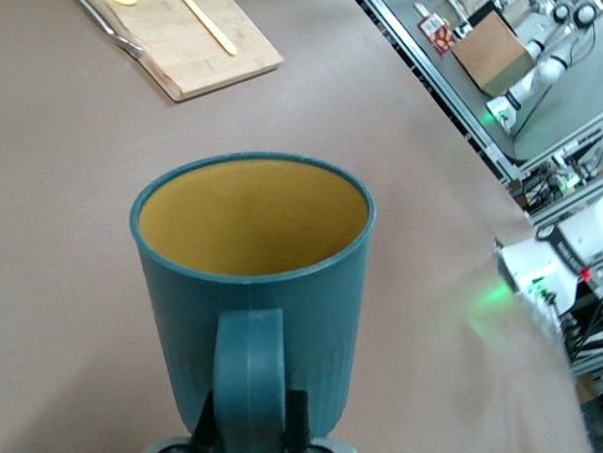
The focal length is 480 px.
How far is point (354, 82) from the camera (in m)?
1.093
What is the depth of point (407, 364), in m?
0.579
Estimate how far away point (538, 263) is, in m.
1.074
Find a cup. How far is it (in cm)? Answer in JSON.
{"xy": [253, 242], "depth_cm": 20.2}
